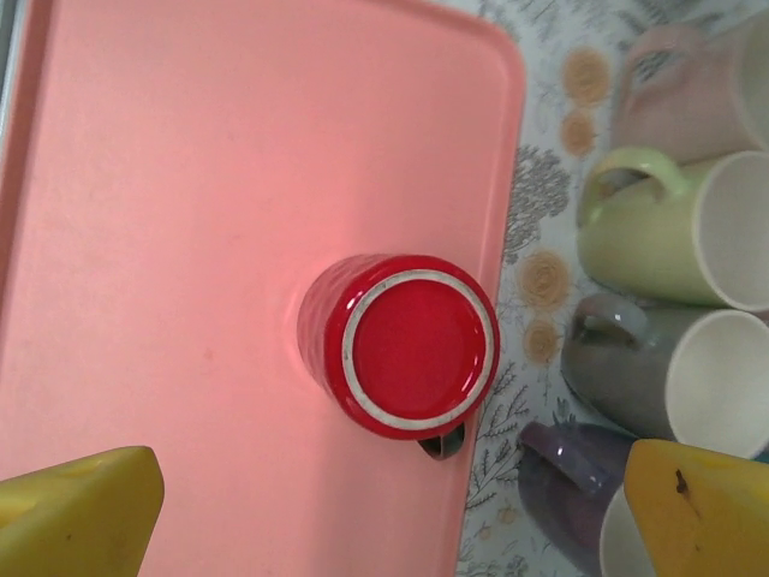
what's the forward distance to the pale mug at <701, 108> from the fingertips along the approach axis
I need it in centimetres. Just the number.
19.3
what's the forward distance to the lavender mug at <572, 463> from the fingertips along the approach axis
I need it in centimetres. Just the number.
11.5
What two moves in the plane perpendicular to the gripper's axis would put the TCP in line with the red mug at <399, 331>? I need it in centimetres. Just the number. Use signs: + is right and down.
(0.5, 3.0)
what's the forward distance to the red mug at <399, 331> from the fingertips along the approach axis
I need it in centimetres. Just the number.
10.5
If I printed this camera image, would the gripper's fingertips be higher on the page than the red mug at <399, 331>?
no
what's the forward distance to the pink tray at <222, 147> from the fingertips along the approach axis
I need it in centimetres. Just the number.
19.7
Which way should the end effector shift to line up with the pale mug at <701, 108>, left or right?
right
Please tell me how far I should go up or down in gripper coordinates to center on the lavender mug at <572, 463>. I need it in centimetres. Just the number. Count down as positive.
11.7
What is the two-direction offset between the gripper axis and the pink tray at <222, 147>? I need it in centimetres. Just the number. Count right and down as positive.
(-9.0, -3.3)
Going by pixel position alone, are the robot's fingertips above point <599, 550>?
yes
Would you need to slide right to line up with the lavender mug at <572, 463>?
yes
